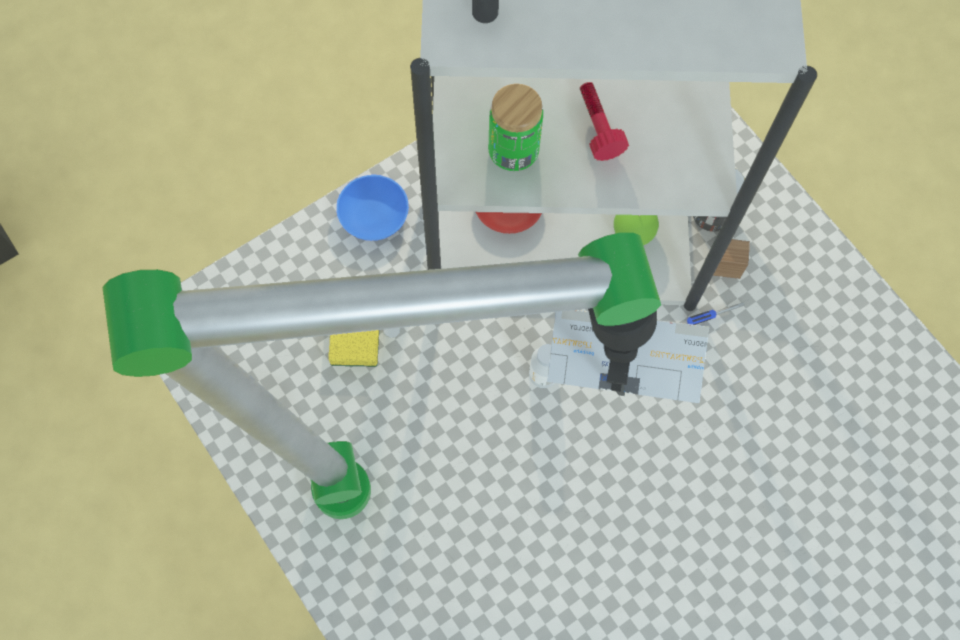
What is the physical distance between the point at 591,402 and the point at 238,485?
0.536m

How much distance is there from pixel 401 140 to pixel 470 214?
3.299ft

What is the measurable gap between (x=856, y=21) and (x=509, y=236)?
5.098ft

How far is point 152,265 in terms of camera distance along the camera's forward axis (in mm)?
2639

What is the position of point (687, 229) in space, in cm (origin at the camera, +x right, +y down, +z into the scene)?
(32.7, -14.3, 180.0)

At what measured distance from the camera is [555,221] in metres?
1.802

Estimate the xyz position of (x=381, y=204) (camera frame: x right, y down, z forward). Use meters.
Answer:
(-0.157, -0.185, 1.824)

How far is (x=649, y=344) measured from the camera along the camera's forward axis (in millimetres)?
1327

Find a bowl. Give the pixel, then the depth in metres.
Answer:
(372,207), 1.822 metres

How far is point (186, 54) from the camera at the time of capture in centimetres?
283.6

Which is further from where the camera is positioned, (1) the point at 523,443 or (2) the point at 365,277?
(1) the point at 523,443

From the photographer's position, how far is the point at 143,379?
254.3 cm

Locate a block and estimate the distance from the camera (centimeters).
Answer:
[734, 260], 173.6 centimeters

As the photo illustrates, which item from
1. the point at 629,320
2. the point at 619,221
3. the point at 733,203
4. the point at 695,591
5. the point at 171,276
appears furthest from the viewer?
the point at 619,221

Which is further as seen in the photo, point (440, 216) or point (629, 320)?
point (440, 216)

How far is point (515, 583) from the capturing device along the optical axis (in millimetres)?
1624

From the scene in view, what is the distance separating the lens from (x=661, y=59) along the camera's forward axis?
1164mm

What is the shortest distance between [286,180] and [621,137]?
56.21 inches

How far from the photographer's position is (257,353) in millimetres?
1740
